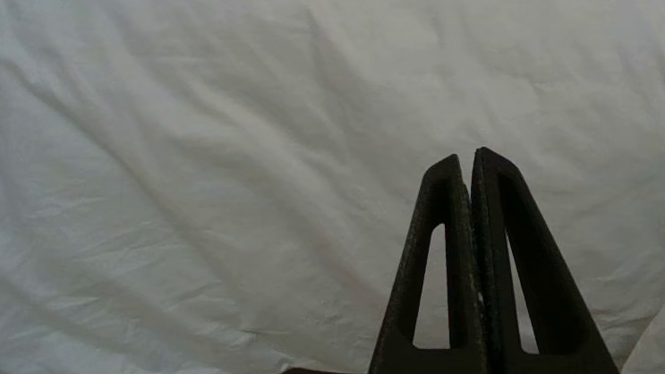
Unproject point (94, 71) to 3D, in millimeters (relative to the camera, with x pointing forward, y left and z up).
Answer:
(530, 197, 97)

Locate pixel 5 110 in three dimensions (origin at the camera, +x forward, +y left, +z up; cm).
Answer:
(54.6, 27.5, 6.5)

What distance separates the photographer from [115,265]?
582mm

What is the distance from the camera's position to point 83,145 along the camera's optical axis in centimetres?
54.5

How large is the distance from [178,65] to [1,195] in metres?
0.202

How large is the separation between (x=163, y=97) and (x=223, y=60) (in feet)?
0.198

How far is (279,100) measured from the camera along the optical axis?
0.518 meters

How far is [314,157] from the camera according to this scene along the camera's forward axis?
0.528 m

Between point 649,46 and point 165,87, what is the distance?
0.411 m

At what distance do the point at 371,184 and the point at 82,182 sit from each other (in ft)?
0.839

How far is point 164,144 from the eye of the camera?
21.05 inches

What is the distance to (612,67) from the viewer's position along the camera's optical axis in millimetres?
469

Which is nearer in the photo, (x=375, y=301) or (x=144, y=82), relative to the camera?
(x=144, y=82)

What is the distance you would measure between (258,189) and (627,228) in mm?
338

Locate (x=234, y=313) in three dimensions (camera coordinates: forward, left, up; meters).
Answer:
(0.613, 0.096, -0.128)

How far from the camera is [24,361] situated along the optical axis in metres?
0.620

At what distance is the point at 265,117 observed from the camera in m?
0.524

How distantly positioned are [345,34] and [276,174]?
137 mm

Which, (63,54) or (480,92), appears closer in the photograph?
(480,92)

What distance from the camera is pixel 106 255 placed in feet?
1.897

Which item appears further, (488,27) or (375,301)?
(375,301)
